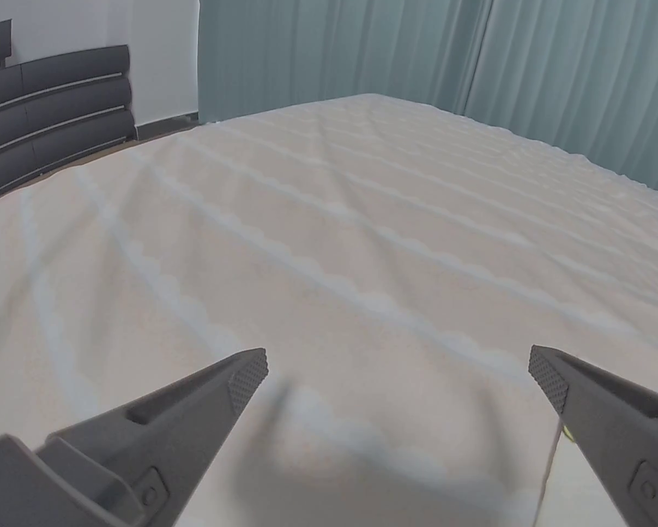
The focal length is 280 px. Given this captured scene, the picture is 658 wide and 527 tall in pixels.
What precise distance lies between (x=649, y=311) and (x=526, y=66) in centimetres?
109.0

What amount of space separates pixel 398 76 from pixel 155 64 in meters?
1.418

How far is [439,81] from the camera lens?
937 millimetres

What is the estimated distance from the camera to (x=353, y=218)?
9.90 inches

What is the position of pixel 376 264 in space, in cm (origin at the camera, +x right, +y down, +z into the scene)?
(3.5, 0.1, 20.7)

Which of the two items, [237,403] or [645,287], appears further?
[645,287]

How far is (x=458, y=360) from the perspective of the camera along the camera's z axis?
0.147m

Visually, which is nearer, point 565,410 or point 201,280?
point 565,410

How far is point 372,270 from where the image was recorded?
0.202m

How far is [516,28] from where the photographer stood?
669 millimetres

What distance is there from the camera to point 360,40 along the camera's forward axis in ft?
3.310

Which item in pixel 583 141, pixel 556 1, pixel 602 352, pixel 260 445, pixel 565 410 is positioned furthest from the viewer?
pixel 583 141

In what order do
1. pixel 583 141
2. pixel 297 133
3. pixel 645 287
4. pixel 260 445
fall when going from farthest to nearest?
pixel 583 141 → pixel 297 133 → pixel 645 287 → pixel 260 445

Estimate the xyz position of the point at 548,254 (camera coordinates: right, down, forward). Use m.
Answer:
(0.212, -0.001, 0.224)

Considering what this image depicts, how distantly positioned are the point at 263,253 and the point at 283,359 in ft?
0.285

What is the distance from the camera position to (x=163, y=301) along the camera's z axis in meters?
0.169

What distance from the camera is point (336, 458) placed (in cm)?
11.3

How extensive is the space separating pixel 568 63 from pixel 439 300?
120.2 cm

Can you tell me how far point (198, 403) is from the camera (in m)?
0.070

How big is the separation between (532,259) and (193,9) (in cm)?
210.5

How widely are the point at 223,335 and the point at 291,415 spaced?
0.058 metres

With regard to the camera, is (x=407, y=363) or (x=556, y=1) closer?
(x=407, y=363)

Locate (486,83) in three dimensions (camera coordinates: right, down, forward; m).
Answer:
(0.605, -0.711, 0.852)
